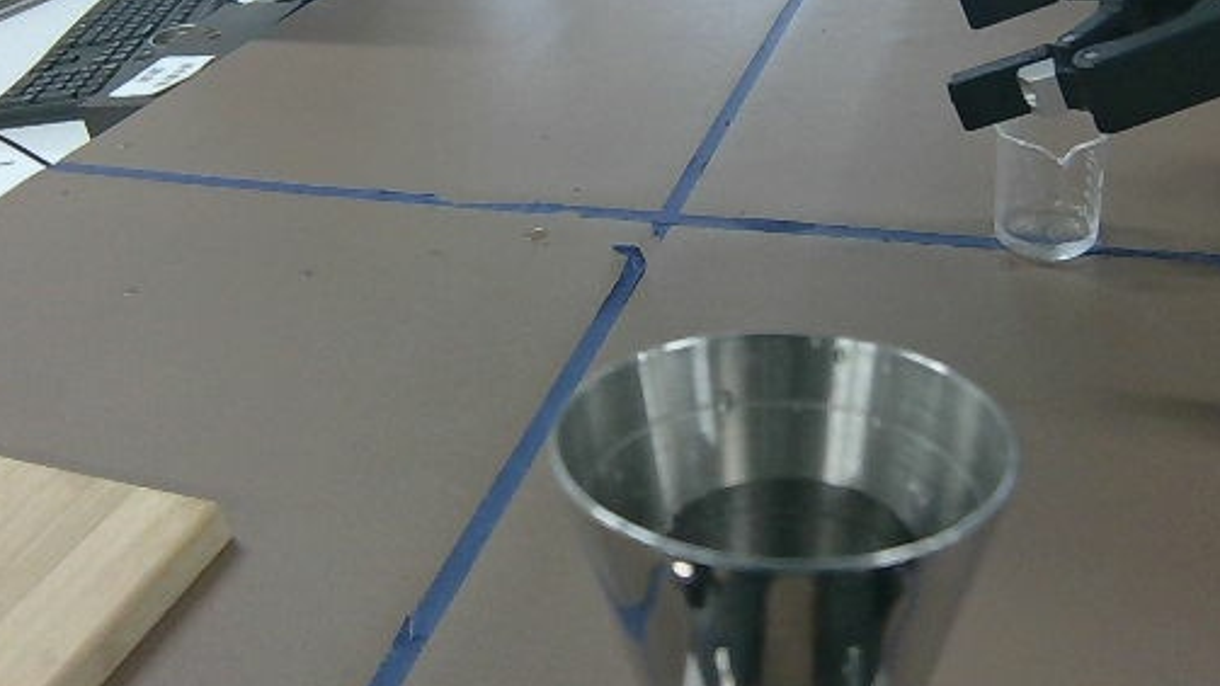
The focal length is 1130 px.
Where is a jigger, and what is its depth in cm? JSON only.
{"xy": [787, 495], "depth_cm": 20.0}
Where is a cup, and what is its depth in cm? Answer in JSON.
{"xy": [1065, 166], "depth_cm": 48.7}
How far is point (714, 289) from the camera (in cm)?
51.5
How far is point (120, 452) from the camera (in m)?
0.450
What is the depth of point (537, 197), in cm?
60.5
